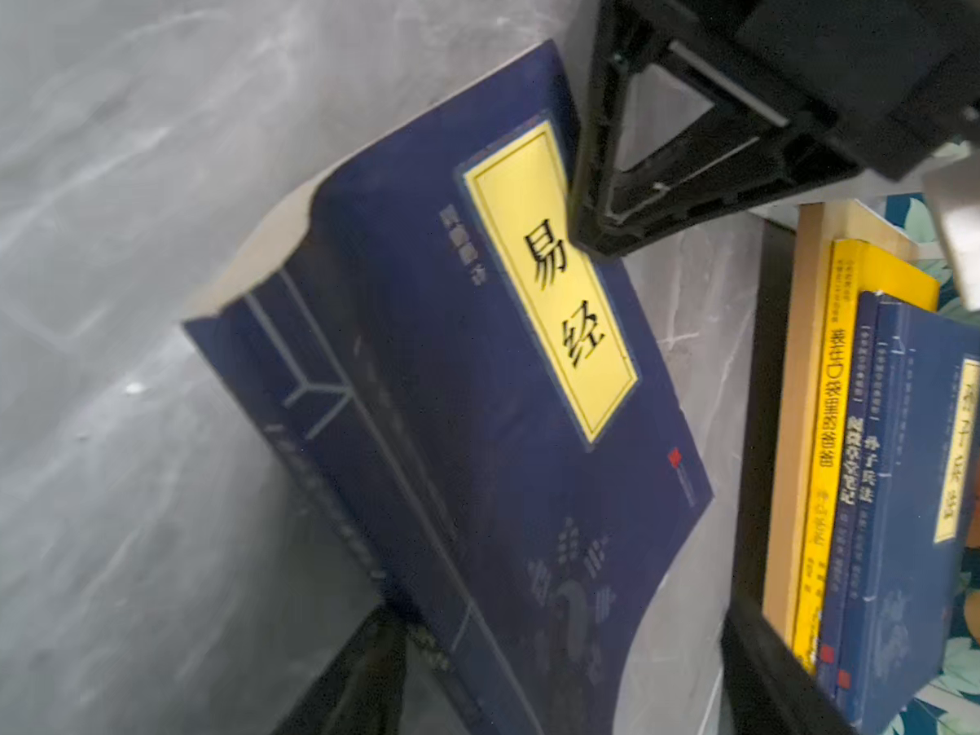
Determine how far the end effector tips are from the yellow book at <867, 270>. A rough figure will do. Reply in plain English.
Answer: Approximately 220 millimetres.
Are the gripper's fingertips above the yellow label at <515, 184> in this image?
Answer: No.
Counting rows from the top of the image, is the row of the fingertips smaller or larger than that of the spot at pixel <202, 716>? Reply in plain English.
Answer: The row number is smaller for the fingertips.
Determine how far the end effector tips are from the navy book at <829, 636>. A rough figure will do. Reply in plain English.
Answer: Approximately 202 millimetres.
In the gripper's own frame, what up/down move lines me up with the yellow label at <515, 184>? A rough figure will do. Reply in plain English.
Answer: Move the gripper 49 millimetres up.
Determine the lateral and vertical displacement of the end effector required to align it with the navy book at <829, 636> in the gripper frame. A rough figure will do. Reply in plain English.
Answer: It's 118 millimetres right and 136 millimetres down.
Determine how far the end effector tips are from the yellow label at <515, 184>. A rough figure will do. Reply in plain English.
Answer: Approximately 101 millimetres.
